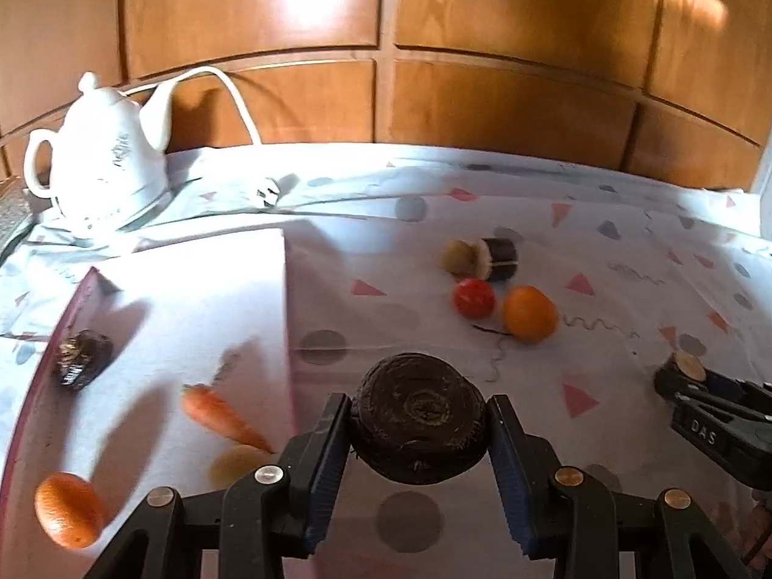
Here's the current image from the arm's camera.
Which side edge of the image does the white teapot manage to be nearer to than the tomato @ (474,298), right or left? left
With y measured upward from the image's bottom edge, is the y of the white teapot greater than the y of the tomato @ (474,298)? yes
To find the white teapot in a copy of this photo rotated 180 degrees, should you look on the left or right? right
Would the dark cut cylinder @ (498,258) lead if the dark cut cylinder @ (498,258) and the carrot got reeled in toward the camera together? no
Along the camera's left-right direction, which way would the dark cut cylinder @ (498,258) have to move to get farther from the carrot: right or left? right
Viewing this image upside down (turned, not mirrored), which side of the dark cut cylinder @ (498,258) is the carrot on, right or left? right
